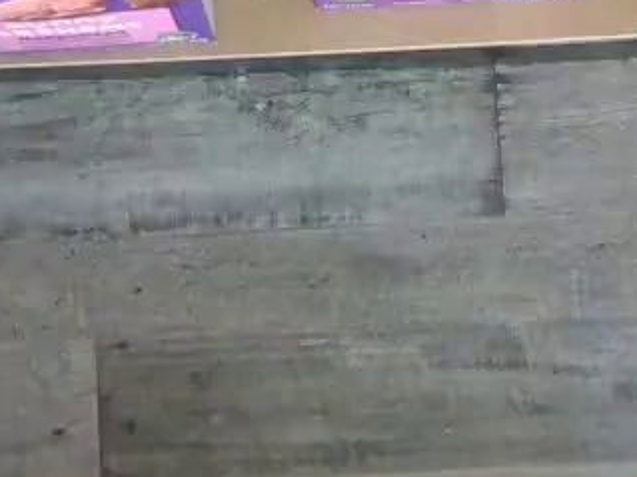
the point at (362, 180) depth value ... 70.0 cm
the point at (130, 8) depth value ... 55.2 cm
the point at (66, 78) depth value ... 71.4 cm
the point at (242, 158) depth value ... 70.4 cm
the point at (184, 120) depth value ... 70.8 cm
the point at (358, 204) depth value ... 69.9 cm
